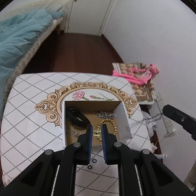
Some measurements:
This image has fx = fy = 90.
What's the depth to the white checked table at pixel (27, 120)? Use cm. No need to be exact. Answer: Roughly 23 cm.
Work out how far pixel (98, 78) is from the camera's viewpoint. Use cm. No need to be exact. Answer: Roughly 41 cm.
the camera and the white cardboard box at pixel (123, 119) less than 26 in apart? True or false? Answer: True.
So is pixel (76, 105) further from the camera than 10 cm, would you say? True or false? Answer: True.
